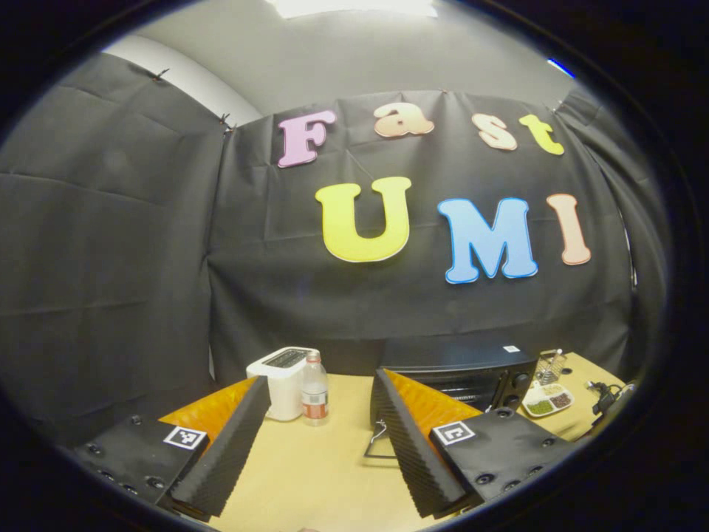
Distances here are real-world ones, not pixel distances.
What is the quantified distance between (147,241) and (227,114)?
1186mm

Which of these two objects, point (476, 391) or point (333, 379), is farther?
point (333, 379)

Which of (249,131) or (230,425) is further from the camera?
(249,131)

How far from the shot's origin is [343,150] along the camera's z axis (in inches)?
35.11

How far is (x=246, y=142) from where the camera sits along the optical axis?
100.0cm

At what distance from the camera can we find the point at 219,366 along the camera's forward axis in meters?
0.875

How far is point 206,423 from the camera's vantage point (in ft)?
0.226

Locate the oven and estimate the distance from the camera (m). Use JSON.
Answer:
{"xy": [458, 363], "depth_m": 0.421}

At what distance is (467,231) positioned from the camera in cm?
75.6

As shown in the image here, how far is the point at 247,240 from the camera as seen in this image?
881 mm

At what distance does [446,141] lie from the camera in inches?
31.77

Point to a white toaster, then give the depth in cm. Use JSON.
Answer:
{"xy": [283, 372], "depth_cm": 49.0}

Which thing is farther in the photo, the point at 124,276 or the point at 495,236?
the point at 495,236

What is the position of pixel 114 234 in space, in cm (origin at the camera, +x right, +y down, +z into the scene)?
(-77.0, -12.9, 46.0)

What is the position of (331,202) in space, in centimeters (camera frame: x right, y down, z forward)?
(-8.1, -26.9, 85.5)

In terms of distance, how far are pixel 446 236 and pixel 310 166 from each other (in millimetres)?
627

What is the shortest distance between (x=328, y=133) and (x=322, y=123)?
0.108m

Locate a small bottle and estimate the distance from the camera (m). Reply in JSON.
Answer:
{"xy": [314, 397], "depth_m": 0.454}

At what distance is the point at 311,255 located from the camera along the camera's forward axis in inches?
33.20

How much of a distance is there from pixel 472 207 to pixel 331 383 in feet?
2.834
